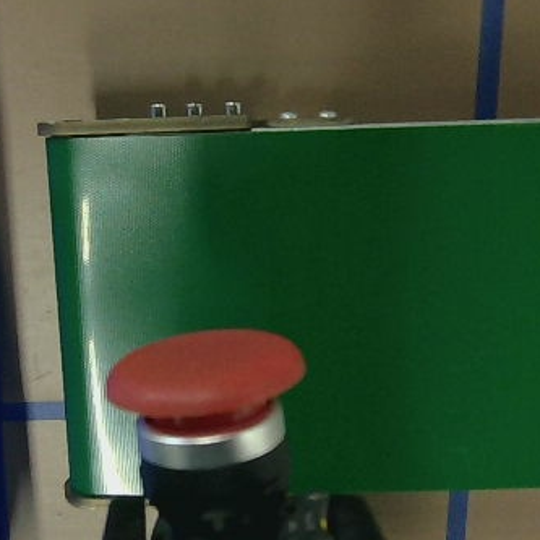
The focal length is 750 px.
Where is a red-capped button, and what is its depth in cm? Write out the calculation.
Pixel: (205, 373)
Edge pixels: (109, 377), (302, 377)
Apparent span = 302 − 109 = 193 px
Actual span ≈ 3.6 cm
Distance = focal length × actual span / apparent span = 750 × 3.6 / 193 = 14.0 cm
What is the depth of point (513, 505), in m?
0.391
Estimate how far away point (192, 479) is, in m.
0.133
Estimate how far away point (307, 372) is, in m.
0.304
